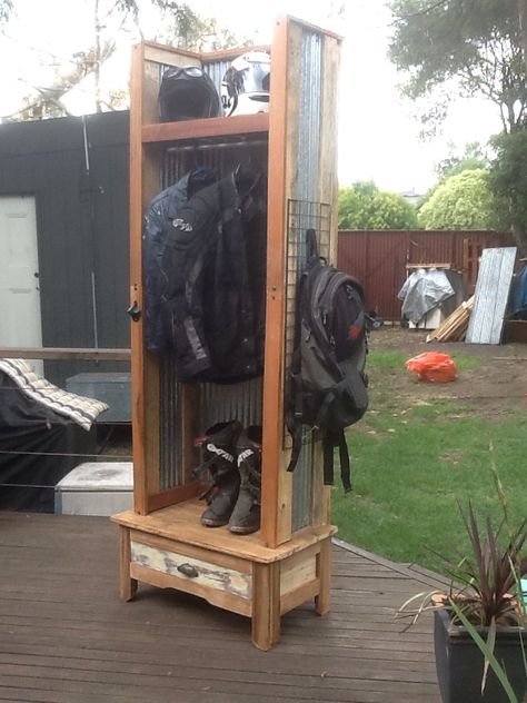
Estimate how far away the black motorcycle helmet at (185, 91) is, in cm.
283.6
